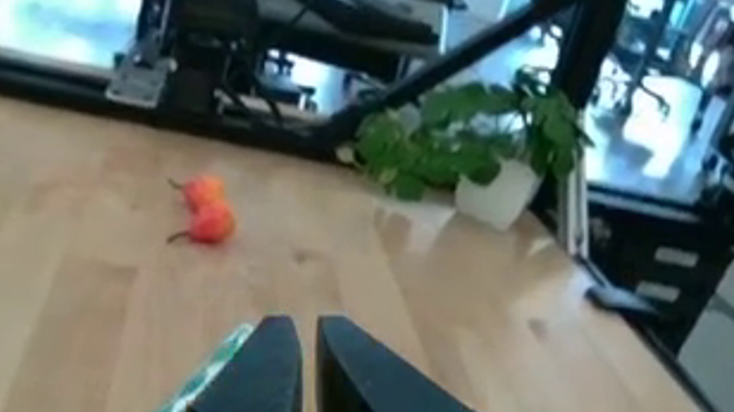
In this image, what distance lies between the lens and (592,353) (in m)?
0.568

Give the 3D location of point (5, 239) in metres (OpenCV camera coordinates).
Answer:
(-0.232, 0.022, 0.466)

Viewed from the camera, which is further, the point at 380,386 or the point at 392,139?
the point at 392,139

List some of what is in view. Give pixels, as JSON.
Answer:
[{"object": "thin silver knife", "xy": [175, 403]}]

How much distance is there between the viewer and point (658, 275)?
88.9 cm

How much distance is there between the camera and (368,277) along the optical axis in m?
0.569

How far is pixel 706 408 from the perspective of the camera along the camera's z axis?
1.774 feet

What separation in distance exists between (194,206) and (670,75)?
476.3 cm

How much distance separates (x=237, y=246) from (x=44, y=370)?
8.17 inches

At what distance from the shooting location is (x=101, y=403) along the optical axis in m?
0.359

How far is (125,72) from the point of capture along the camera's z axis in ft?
2.578

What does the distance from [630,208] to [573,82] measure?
0.157 metres

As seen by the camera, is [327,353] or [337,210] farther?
[337,210]

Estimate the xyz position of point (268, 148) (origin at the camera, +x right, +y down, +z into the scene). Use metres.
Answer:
(-0.100, -0.057, 0.764)

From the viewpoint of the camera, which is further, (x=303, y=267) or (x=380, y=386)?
(x=303, y=267)

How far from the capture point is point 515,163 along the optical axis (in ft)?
2.308

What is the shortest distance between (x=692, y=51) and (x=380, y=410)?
5211 millimetres

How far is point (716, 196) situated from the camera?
2.981 ft
